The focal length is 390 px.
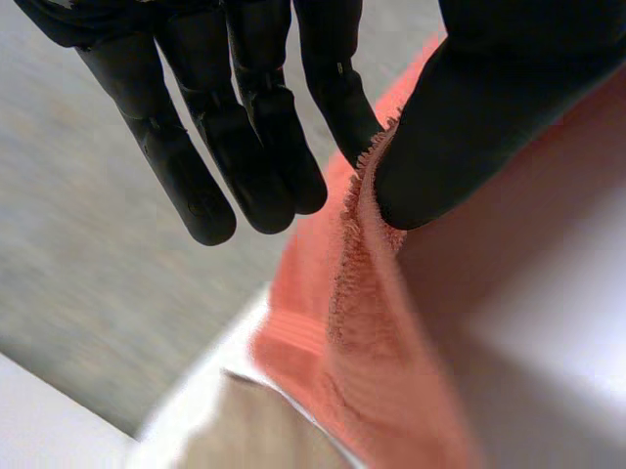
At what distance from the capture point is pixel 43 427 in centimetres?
49.3

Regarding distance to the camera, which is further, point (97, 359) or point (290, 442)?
point (97, 359)

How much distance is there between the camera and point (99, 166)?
0.570 meters

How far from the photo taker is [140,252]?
0.598 metres

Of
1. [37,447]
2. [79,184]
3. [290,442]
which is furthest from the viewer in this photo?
[79,184]

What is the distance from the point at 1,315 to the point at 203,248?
30.3 centimetres

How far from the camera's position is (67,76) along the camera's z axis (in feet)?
1.792

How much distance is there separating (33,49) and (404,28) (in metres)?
0.586

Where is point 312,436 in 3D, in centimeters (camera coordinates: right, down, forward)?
(-0.1, 12.9, 24.7)

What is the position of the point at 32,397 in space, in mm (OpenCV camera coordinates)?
(-388, 220, 525)

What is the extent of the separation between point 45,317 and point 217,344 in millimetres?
259

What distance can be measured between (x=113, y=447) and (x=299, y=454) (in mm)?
467

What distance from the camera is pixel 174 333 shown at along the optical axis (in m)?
0.625

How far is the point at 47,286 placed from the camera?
1.866 ft

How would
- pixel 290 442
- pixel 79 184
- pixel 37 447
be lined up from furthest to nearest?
pixel 79 184
pixel 37 447
pixel 290 442

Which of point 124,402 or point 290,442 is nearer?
point 290,442

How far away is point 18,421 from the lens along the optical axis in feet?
1.555

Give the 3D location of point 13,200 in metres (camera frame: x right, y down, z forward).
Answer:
(-0.431, -0.053, 0.545)

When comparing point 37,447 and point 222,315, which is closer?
point 37,447

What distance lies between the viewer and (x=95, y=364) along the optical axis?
597mm

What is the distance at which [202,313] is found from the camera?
2.079ft

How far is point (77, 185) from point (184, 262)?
0.628 feet

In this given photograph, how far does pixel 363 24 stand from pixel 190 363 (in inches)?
25.62
